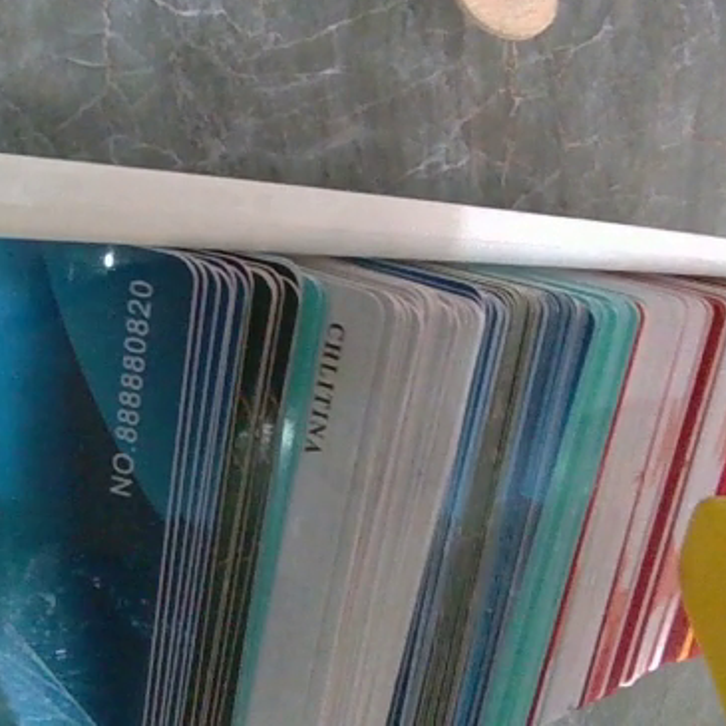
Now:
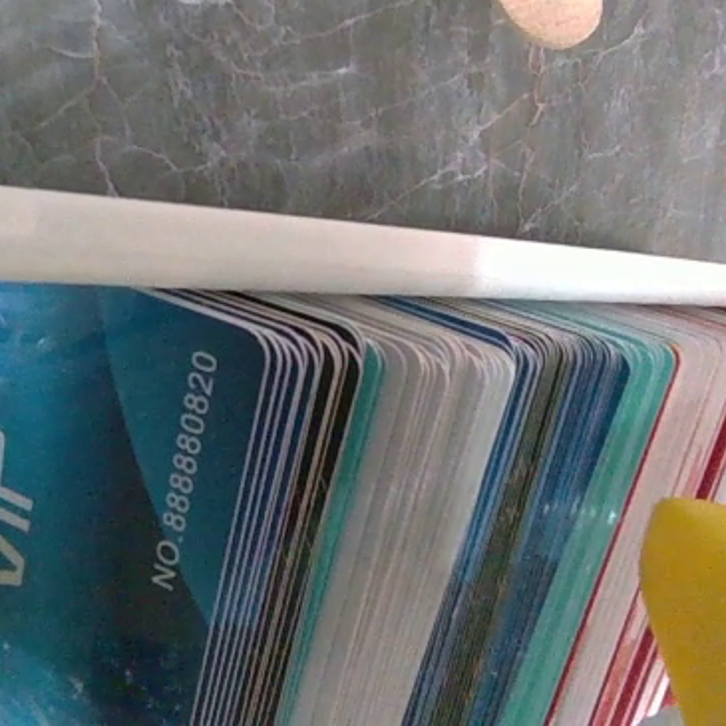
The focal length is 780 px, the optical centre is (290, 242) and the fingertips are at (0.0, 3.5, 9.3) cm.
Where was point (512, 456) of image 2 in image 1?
[489, 399]
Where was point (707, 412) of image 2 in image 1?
[678, 366]
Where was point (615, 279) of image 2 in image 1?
[583, 245]
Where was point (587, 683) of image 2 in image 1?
[584, 627]
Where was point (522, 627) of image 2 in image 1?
[512, 566]
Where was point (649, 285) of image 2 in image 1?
[617, 251]
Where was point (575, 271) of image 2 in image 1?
[543, 237]
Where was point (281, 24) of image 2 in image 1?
[270, 31]
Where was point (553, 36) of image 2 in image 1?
[513, 29]
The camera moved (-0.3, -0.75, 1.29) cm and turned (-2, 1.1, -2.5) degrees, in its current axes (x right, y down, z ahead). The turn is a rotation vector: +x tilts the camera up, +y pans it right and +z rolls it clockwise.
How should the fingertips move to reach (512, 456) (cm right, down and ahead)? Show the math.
Same point in image 1: (489, 399)
Lens distortion: small
With the camera's turn undone = (489, 399) rotated by (2, -1.1, 2.5) degrees = (466, 378)
Parallax in y = 378 - 456 = -78 px
Pixels from centre = 378 - 242 = 136 px
Depth = (focal length × move down - pixels from centre × move ahead) / parallax = (780 × (-0.75) - 136 × 1.29) / (-78) = (-585 - 175.44) / (-78) = -760.44 / (-78) = 9.7 cm
Right of the camera = (x - centre x) × depth / focal length = (512 - 290) × 9.7 / 780 = 2.8 cm
Down from the camera = (y - centre y) × depth / focal length = (456 - 242) × 9.7 / 780 = 2.7 cm
From the fingertips = (right, down, depth) - fingertips = (2.8, 2.7, 9.7) - (0.0, 3.5, 9.3) = (2.8, -0.8, 0.4) cm
Between the fingers? maybe
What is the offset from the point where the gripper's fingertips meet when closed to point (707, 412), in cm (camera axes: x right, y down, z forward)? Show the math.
Same point in image 1: (678, 366)
Lens distortion: small
With the camera's turn undone = (678, 366) rotated by (2, -1.1, 2.5) degrees = (652, 353)
Parallax in y = 353 - 412 = -59 px
Pixels from centre = 353 - 242 = 111 px
Depth = (focal length × move down - pixels from centre × move ahead) / parallax = (780 × (-0.75) - 111 × 1.29) / (-59) = (-585 - 143.19) / (-59) = -728.19 / (-59) = 12.3 cm
Right of the camera = (x - centre x) × depth / focal length = (707 - 290) × 12.3 / 780 = 6.6 cm
Down from the camera = (y - centre y) × depth / focal length = (412 - 242) × 12.3 / 780 = 2.7 cm
From the fingertips = (right, down, depth) - fingertips = (6.6, 2.7, 12.3) - (0.0, 3.5, 9.3) = (6.6, -0.8, 3.0) cm
Between the fingers? no
